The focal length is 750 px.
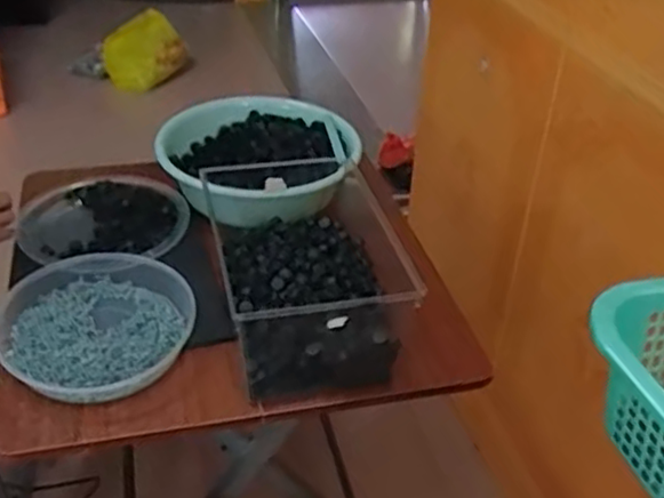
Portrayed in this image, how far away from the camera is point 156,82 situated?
8.887ft

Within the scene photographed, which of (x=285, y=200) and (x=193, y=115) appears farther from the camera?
(x=193, y=115)

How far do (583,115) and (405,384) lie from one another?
45.8 centimetres

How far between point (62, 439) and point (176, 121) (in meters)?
0.533

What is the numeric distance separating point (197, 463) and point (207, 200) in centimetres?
63.8

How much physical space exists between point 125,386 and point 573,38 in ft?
2.438

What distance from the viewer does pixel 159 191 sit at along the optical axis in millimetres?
1148

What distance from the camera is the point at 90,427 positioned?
0.808m

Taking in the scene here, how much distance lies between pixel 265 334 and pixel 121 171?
553mm

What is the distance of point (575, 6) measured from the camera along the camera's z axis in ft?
3.441

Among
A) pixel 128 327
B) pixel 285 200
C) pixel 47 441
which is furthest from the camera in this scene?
pixel 285 200

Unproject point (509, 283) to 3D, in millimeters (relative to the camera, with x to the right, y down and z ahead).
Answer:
(304, 60, 1295)

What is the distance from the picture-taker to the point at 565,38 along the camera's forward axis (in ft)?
3.536

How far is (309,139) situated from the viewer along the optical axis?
3.903 ft

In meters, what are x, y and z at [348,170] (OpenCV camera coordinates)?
(0.022, -0.109, 1.041)

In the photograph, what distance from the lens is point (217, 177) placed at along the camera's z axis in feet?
3.277

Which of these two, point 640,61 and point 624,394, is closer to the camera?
point 624,394

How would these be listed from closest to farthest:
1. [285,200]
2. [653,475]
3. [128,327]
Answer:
1. [653,475]
2. [128,327]
3. [285,200]

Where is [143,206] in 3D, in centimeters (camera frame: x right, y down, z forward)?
(-28.4, -6.5, 112.1)

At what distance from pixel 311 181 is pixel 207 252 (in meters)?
0.176

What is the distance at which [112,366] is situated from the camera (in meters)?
0.853

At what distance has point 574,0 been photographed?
1.046 meters

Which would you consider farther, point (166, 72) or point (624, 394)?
point (166, 72)
